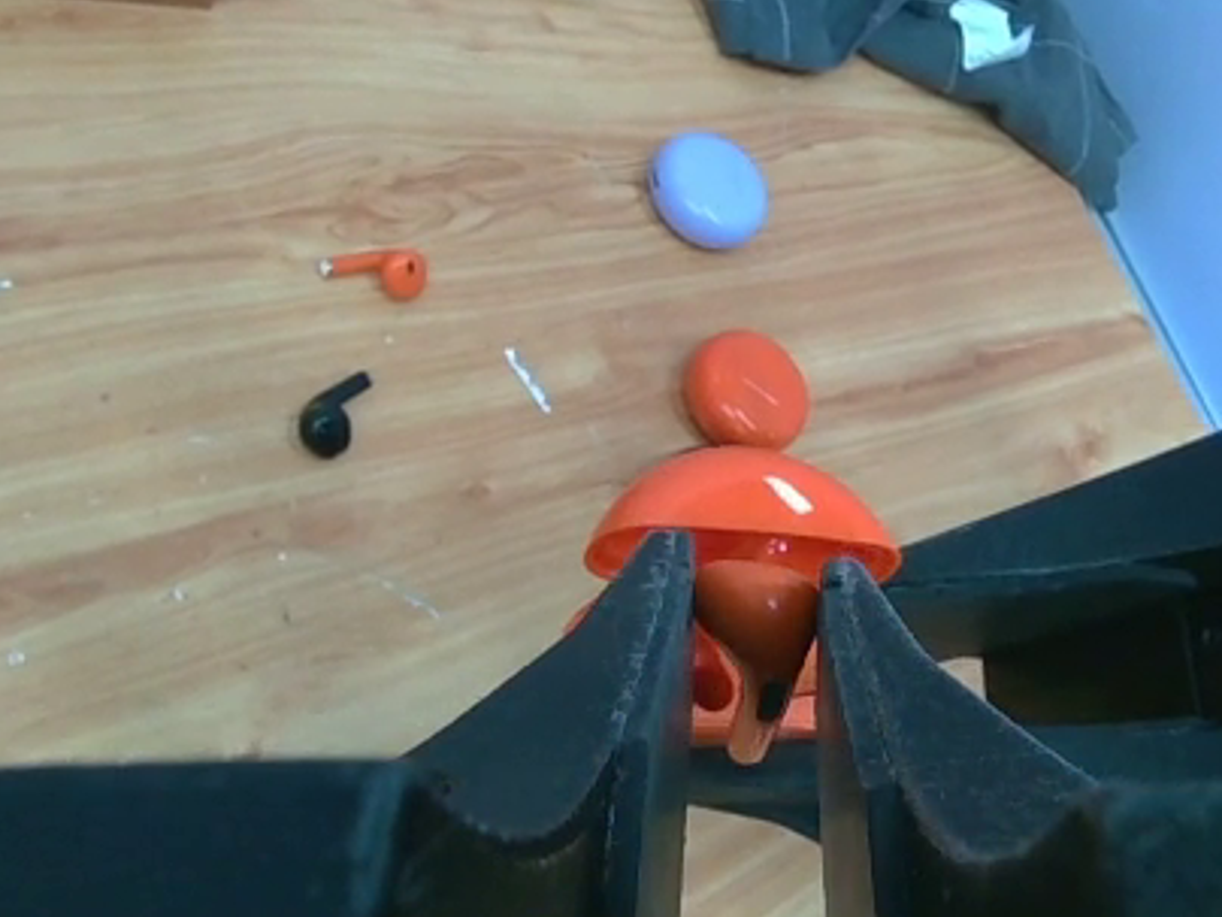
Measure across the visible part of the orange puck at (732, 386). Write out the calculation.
Physical size ≈ 4.8 cm
Edge pixels: (683, 382), (807, 394)
Size in pixels = √((807 - 683)² + (394 - 382)²) = 125 px
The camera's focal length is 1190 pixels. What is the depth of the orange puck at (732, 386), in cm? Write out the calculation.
Distance = focal length · physical size / size in pixels = 1190 · 4.8 / 125 = 45.7 cm
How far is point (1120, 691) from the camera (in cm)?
20.6
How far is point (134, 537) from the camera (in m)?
0.314
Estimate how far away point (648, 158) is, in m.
0.482
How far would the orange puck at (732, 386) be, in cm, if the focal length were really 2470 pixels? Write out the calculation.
Distance = focal length · physical size / size in pixels = 2470 · 4.8 / 125 = 94.8 cm
